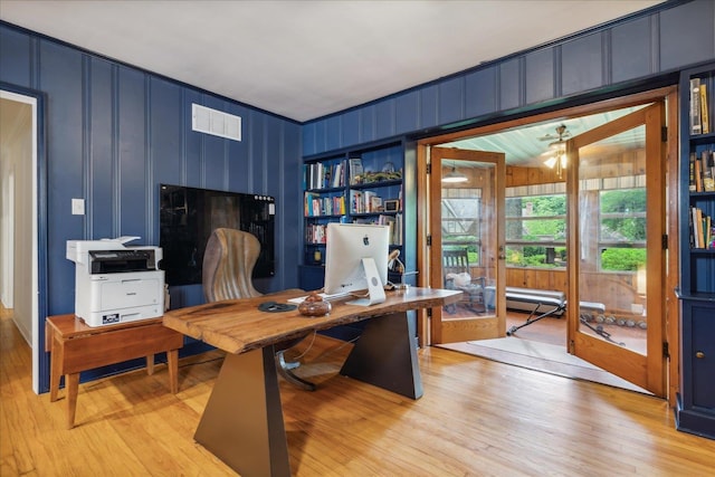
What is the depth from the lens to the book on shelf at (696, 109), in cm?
203.9
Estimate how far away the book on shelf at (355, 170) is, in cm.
387.9
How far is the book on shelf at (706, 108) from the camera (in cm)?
201.6
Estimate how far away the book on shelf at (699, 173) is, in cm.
203.5
